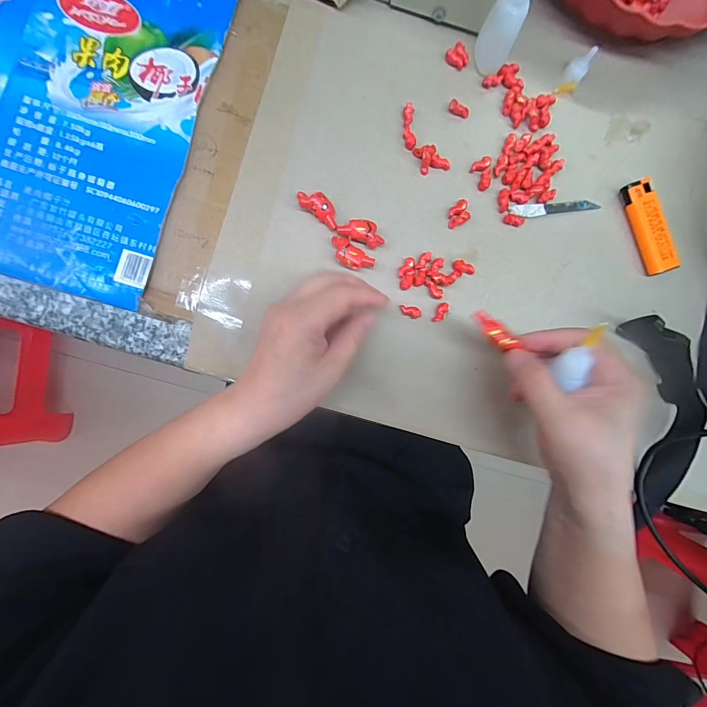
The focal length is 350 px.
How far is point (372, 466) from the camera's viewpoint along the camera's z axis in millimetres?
350

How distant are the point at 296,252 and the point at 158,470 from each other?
18.6cm

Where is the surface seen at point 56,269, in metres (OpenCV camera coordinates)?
(-0.227, -0.065, 0.266)

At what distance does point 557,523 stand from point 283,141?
373mm

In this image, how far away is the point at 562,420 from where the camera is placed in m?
0.217

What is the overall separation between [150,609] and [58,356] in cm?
101.4

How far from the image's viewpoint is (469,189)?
298mm

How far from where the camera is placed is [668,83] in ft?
1.047

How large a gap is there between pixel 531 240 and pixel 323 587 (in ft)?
0.996

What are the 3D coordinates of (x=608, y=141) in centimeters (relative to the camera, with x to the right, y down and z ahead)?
(22.8, -18.9, 31.1)

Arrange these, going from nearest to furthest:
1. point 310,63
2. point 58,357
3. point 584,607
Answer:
point 584,607 < point 310,63 < point 58,357

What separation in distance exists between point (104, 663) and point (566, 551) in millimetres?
292

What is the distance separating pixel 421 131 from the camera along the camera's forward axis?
0.295 m

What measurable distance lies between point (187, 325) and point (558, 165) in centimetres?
34.2

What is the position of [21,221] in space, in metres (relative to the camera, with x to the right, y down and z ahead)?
(-0.256, -0.102, 0.268)

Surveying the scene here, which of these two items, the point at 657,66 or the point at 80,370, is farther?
the point at 80,370

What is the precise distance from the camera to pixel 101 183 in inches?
10.76

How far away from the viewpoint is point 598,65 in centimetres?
30.9

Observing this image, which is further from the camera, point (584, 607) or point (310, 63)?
point (310, 63)

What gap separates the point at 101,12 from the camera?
0.277m

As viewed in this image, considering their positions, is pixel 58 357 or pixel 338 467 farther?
pixel 58 357

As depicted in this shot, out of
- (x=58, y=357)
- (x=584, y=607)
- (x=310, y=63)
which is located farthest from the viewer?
(x=58, y=357)

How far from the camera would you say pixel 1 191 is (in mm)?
266
